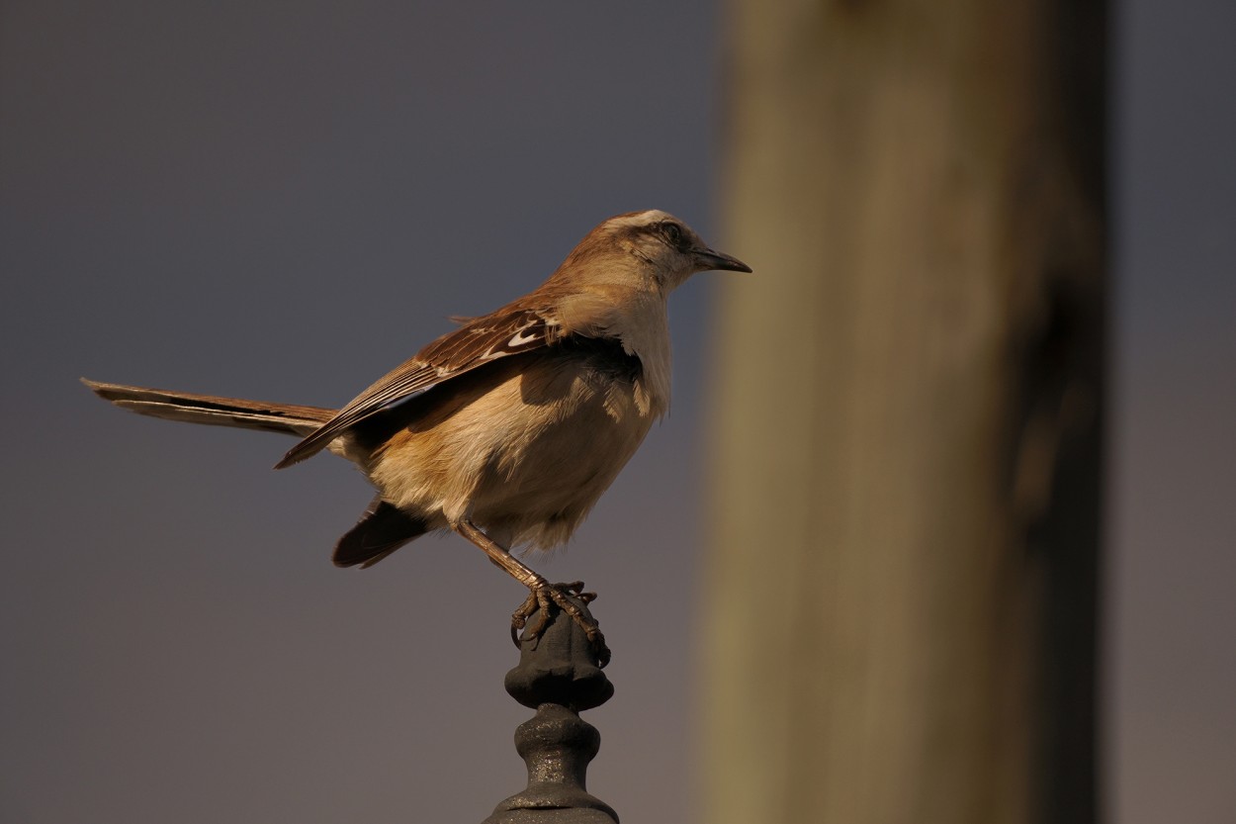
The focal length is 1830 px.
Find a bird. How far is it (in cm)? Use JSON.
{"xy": [502, 412], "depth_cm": 63.1}
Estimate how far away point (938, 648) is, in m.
0.32
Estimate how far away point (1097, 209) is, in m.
0.33
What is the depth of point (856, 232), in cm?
32.9
